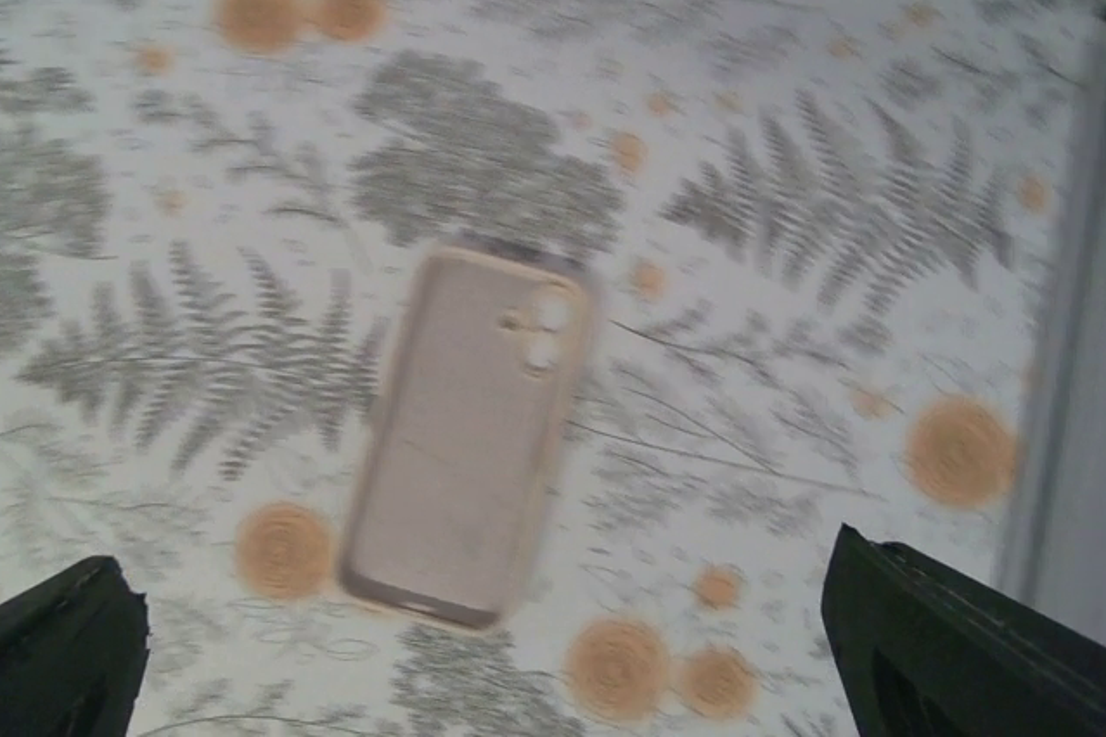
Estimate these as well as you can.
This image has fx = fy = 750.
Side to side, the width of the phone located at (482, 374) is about 7.9 cm.
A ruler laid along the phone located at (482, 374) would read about 16.2 cm.
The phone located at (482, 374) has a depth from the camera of 31.8 cm.
